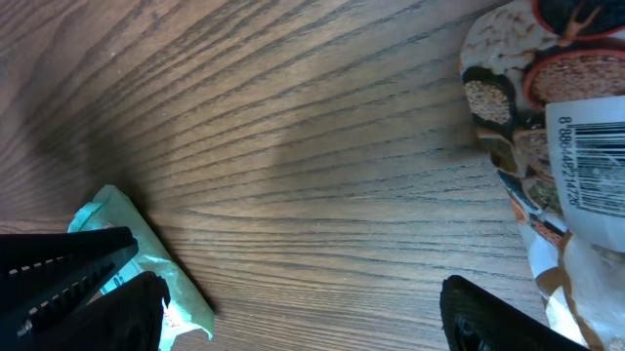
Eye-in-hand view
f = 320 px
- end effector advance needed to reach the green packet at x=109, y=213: 4.1 in
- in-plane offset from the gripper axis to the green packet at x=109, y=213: Left by 5.2 in, then down by 1.5 in
